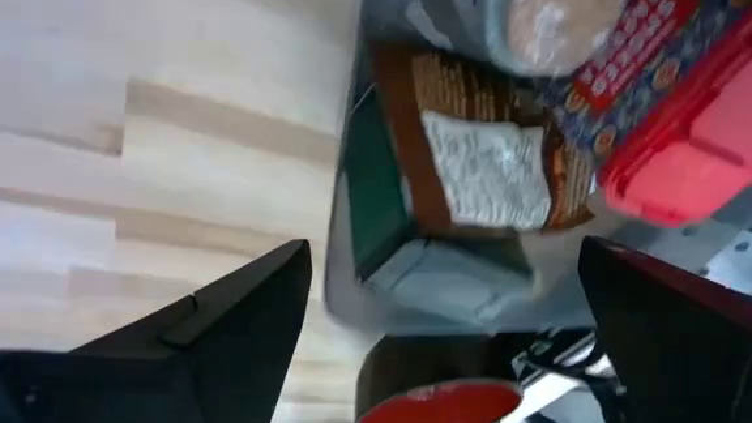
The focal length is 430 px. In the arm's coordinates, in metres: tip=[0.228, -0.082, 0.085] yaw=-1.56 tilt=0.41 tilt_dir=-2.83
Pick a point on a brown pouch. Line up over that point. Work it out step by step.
Brown pouch: pixel (498, 174)
Where the gripper would land: (438, 188)
Gap right in the image ≈ 0.025 m
Gap up in the image ≈ -0.011 m, after correcting for the viewing angle (in raw pixels, the point is above the landing spot)
Image right, in the arm's axes = (cos(yaw), sin(yaw)) = (cos(-1.56), sin(-1.56)) = (0.011, -1.000)
Image up, in the arm's axes = (-sin(yaw), cos(yaw)) = (1.000, 0.011)
Move = gap right × image right + gap up × image up = 0.025 × (0.011, -1.000) + (-0.011) × (1.000, 0.011) = (-0.011, -0.025) m
New position = tip + move = (0.228, -0.082) + (-0.011, -0.025) = (0.217, -0.107) m
Distance to move = √((-0.011)² + (-0.025)²) = 0.027 m
Already lined up (within 0.02 m)? 0.027 ≥ 0.02, so no
